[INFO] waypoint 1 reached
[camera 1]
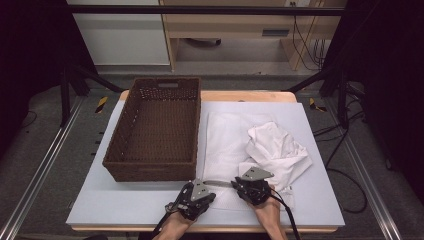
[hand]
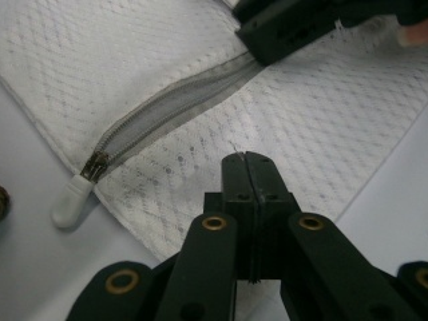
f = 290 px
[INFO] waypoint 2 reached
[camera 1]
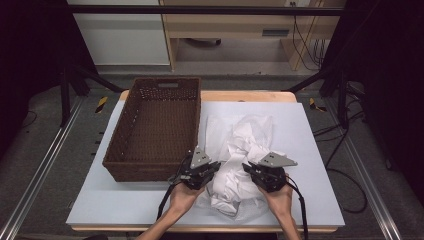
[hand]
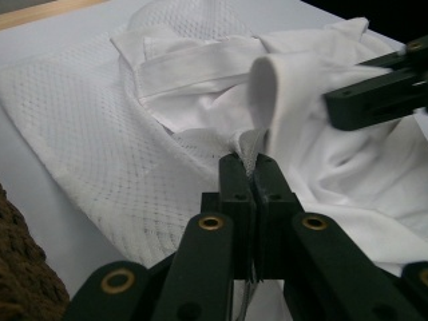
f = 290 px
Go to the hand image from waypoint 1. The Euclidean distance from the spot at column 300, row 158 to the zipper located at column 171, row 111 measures 6.0 centimeters.
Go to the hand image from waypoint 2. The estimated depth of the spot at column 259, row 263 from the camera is 7.9 centimeters.
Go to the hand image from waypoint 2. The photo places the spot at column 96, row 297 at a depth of 5.2 centimeters.
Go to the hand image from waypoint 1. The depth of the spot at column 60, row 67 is 14.5 centimeters.
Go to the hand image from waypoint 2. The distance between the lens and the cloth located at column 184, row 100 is 20.9 centimeters.
